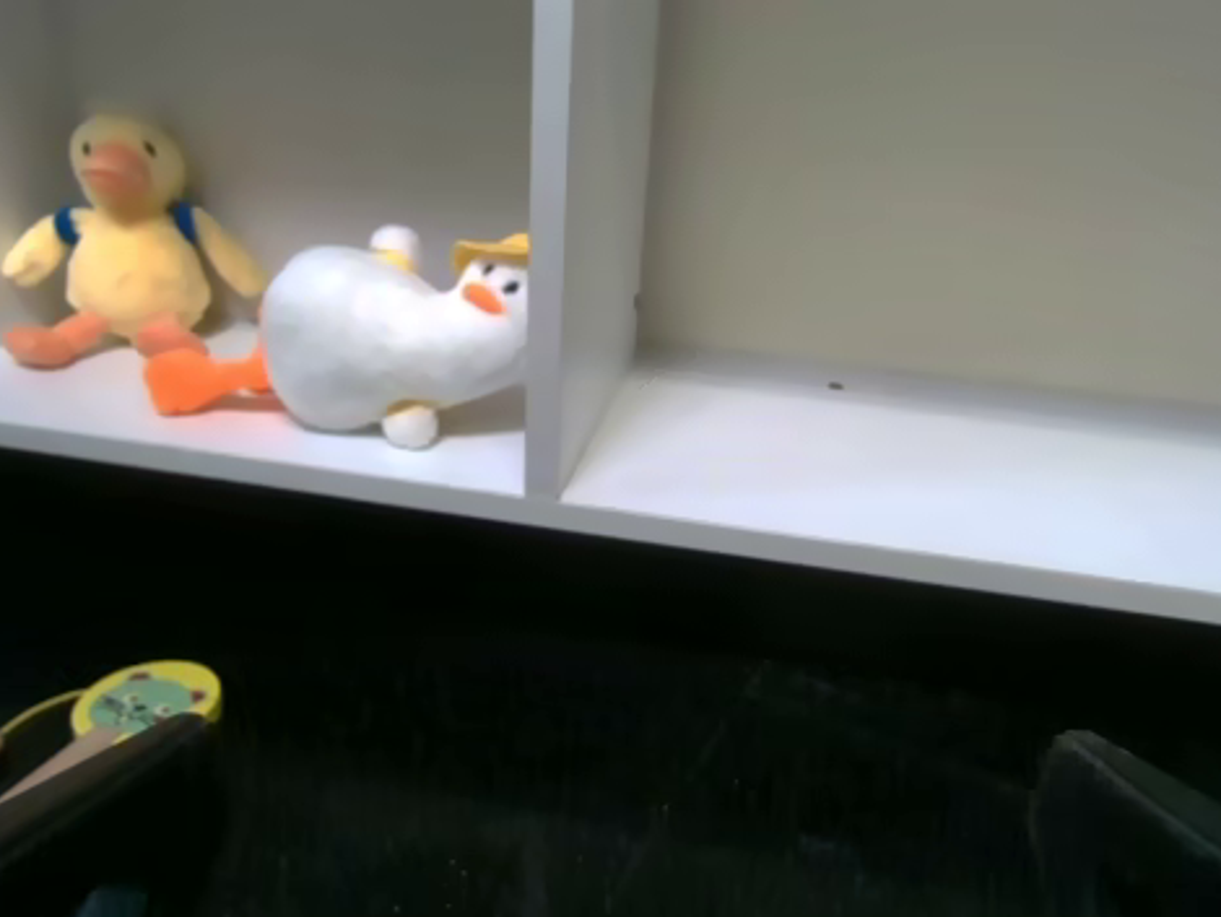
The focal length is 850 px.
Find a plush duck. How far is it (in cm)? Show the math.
Position in the image: (385, 349)
Endpoints: (331, 430), (342, 249)
Apparent size = sqrt((342 - 331)^2 + (430 - 249)^2) = 181 px
Real size: about 7.5 cm
Depth = focal length * real size / apparent size = 850 * 7.5 / 181 = 35.2 cm
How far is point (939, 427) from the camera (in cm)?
41.5
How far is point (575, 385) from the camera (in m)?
0.330
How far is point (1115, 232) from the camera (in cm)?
42.2
